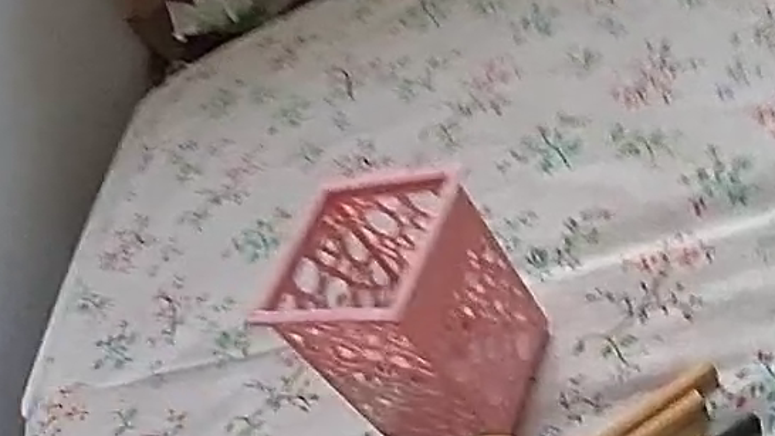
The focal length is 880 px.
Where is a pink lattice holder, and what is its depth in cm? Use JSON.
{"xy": [443, 361], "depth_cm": 34.0}
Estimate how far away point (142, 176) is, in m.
0.684
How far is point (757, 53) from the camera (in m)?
0.460
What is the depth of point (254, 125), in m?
0.659
